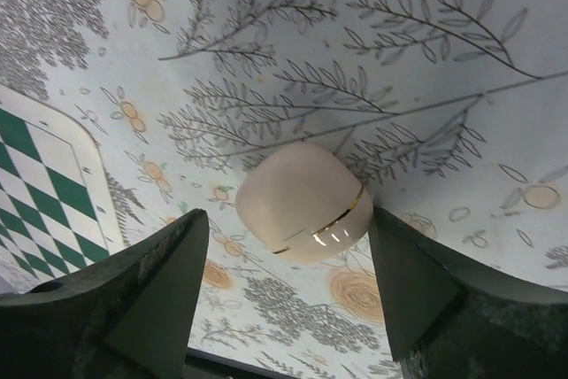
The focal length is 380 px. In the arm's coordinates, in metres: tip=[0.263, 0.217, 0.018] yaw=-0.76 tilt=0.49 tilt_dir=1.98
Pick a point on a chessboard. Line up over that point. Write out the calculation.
Chessboard: pixel (9, 171)
Where the gripper would land: (288, 217)
Gap right in the picture ≈ -0.246 m
Gap up in the picture ≈ -0.074 m (measured parallel to the ground, though from here the point appears above the landing spot)
Picture right, in the arm's axes = (cos(yaw), sin(yaw)) = (cos(-0.76), sin(-0.76)) = (0.725, -0.689)
Picture up, in the arm's axes = (-sin(yaw), cos(yaw)) = (0.689, 0.725)
Move = gap right · picture right + gap up · picture up = -0.246 · (0.725, -0.689) + (-0.074) · (0.689, 0.725) = (-0.229, 0.116) m
Target = tip + move = (0.263, 0.217) + (-0.229, 0.116) = (0.034, 0.333) m
Length of the move = √((-0.229)² + 0.116²) = 0.257 m
Lined up to begin with (within 0.02 m)? 0.257 ≥ 0.02, so no
